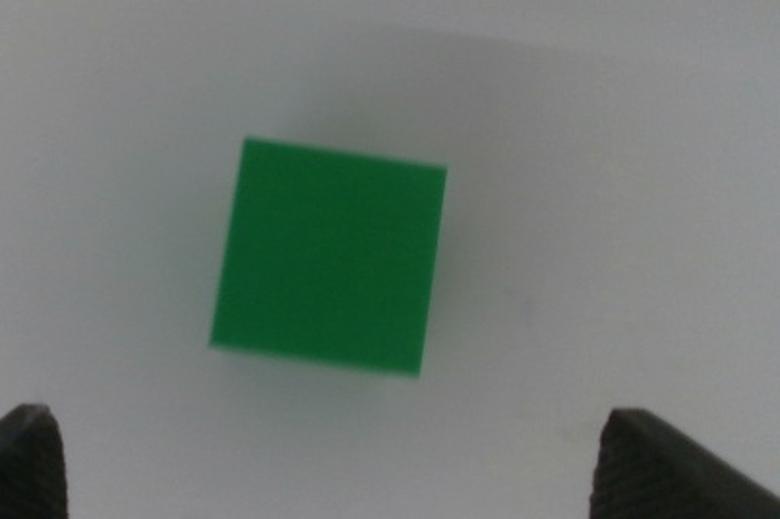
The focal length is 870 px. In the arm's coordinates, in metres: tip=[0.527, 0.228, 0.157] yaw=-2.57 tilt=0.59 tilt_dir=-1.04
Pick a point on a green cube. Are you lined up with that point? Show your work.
Green cube: at (333, 225)
Where the gripper would land: (288, 466)
Gap right in the picture ≈ 0.010 m
Gap up in the picture ≈ 0.059 m
Picture right, in the arm's axes = (cos(yaw), sin(yaw)) = (cos(-2.57), sin(-2.57)) = (-0.841, -0.541)
Picture up, in the arm's axes = (-sin(yaw), cos(yaw)) = (0.541, -0.841)
Move = gap right · picture right + gap up · picture up = 0.010 · (-0.841, -0.541) + 0.059 · (0.541, -0.841) = (0.024, -0.055) m
New position = tip + move = (0.527, 0.228) + (0.024, -0.055) = (0.551, 0.173) m
Length of the move = √(0.024² + (-0.055)²) = 0.060 m
Lined up (within 0.02 m)? 0.060 ≥ 0.02, so no
